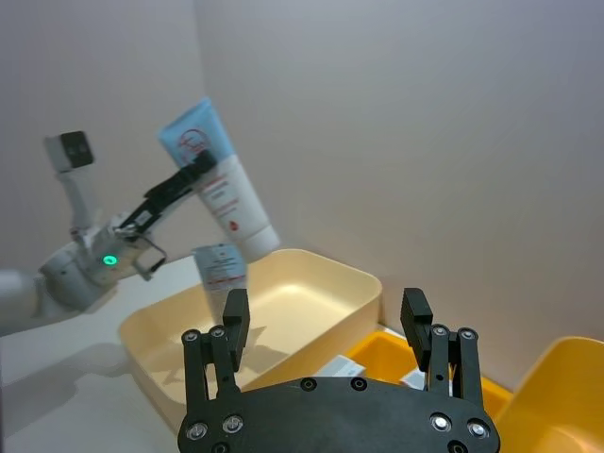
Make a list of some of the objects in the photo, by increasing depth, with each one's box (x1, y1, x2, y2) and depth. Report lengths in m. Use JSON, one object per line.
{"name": "white box", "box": [314, 355, 365, 378], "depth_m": 0.376}
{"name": "orange plastic bin", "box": [496, 337, 604, 453], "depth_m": 0.393}
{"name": "orange plastic bin", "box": [346, 331, 512, 419], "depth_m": 0.467}
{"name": "beige plastic bin", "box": [120, 249, 381, 431], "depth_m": 0.665}

